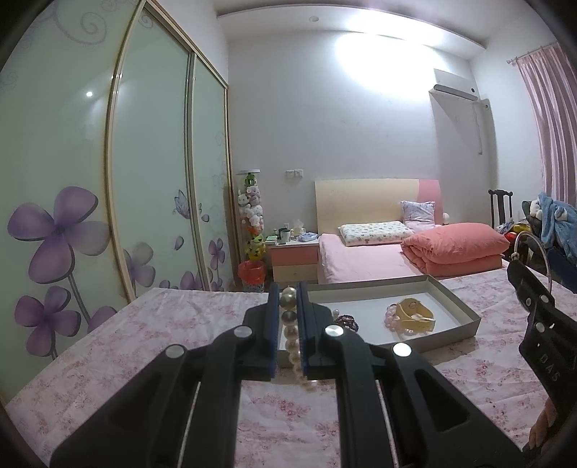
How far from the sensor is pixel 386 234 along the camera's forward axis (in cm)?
179.9

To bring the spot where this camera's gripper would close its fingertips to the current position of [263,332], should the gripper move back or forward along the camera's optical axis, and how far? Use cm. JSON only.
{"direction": "back", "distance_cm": 5.2}

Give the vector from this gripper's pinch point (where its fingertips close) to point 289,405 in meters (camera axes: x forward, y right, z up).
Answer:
(0.068, 0.002, -0.161)

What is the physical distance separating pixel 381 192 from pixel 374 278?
49.20 inches

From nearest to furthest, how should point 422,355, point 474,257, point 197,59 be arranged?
point 422,355 < point 474,257 < point 197,59

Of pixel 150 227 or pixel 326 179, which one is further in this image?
pixel 326 179

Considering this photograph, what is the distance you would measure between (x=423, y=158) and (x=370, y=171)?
712 millimetres

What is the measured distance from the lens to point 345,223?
7.275 ft

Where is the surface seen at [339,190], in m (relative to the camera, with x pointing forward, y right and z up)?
(2.183, 0.518, 0.446)

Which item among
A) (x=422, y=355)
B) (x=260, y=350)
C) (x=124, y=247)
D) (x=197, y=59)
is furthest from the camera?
(x=197, y=59)

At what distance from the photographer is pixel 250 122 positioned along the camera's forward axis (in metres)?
2.167

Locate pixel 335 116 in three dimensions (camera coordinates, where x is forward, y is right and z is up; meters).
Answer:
(2.093, 0.511, 1.273)

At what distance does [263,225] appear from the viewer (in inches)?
88.88

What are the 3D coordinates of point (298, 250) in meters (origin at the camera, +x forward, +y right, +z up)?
(2.024, 0.094, -0.141)

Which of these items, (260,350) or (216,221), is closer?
(260,350)

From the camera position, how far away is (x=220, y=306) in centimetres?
44.6

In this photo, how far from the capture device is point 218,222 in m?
1.935

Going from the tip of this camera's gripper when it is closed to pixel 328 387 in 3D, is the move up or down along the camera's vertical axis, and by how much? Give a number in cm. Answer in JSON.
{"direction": "down", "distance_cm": 15.3}

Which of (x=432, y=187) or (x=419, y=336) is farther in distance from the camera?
(x=432, y=187)

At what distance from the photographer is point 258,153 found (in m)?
2.228

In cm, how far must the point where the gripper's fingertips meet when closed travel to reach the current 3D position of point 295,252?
190.8

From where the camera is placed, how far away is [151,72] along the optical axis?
2.759 feet

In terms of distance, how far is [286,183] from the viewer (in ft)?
7.433

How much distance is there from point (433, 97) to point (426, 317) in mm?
2926

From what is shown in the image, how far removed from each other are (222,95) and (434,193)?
2588mm

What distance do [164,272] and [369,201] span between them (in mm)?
1951

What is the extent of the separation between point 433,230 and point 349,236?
2.424 feet
